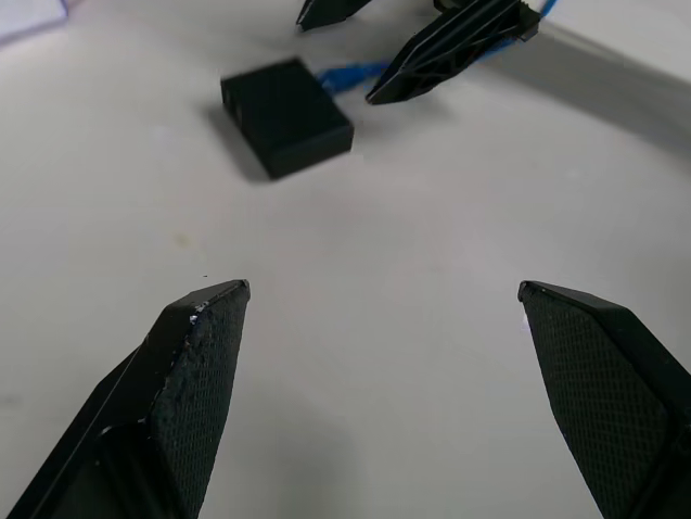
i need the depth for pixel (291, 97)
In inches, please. 8.3 inches
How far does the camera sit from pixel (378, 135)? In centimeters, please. 22.3 centimeters
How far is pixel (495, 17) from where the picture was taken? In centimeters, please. 18.5 centimeters
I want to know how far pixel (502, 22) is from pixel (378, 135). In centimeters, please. 7.5 centimeters
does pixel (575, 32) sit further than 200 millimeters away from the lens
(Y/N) Y
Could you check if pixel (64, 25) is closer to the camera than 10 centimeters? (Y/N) N
